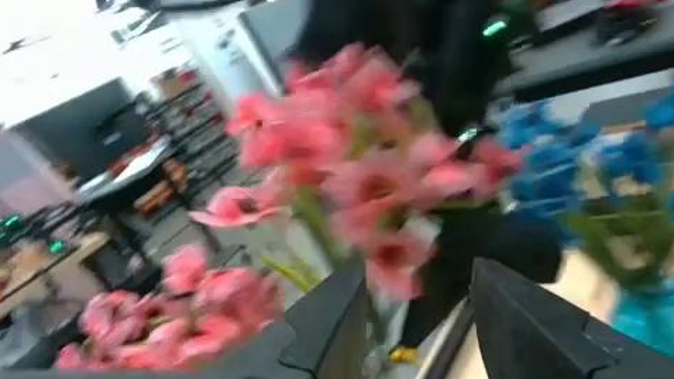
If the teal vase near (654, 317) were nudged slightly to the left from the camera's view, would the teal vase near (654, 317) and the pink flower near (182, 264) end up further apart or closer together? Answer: closer together
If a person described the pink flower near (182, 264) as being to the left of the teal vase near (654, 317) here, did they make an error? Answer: no
